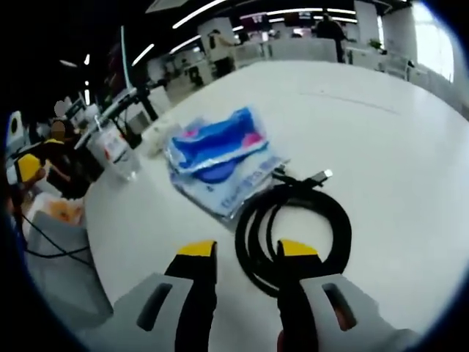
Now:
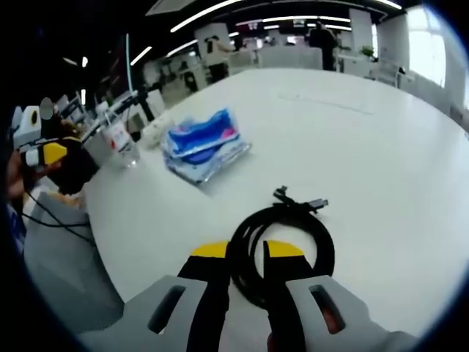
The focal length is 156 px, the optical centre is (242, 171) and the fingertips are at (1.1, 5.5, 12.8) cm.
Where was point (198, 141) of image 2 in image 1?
[212, 150]
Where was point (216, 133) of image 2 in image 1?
[236, 139]
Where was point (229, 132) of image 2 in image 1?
[252, 138]
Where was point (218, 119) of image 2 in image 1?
[238, 120]
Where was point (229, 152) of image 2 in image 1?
[258, 170]
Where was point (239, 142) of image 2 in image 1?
[270, 155]
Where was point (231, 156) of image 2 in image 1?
[263, 178]
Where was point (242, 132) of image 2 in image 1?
[269, 138]
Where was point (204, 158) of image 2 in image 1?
[222, 176]
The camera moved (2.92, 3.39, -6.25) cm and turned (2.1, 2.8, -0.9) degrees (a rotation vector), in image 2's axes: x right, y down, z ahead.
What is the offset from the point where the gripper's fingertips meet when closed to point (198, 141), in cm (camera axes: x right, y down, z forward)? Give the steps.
Match in image 1: (212, 150)
Lens distortion: too large to triangulate
Estimated depth ≈ 28.2 cm
Right of the camera ≈ -8.3 cm
Down from the camera ≈ -5.8 cm
From the fingertips = (right, down, depth) - fingertips = (-8.3, -5.8, 28.2) - (1.1, 5.5, 12.8) = (-9.4, -11.3, 15.4) cm
Would the fingertips close on that exact spot? no
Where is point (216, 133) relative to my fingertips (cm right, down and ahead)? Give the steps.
Match in image 1: (236, 139)
Lens distortion: small
Without the rotation = (236, 139) rotated by (-2.1, -2.8, 0.9) degrees = (229, 145)
Disparity in x = 229 - 216 = 13 px
Pixels from centre = 229 - 242 = -13 px
Depth = (focal length · move right - pixels from centre · move ahead) / disparity = (156 · 2.92 - (-13) · (-6.25)) / 13 = (455.52 - 81.25) / 13 = 374.27 / 13 = 28.8 cm
Right of the camera ≈ -4.9 cm
Down from the camera ≈ -7.4 cm
From the fingertips = (right, down, depth) - fingertips = (-4.9, -7.4, 28.8) - (1.1, 5.5, 12.8) = (-6.0, -12.9, 16.0) cm
Would the fingertips close on that exact spot? no
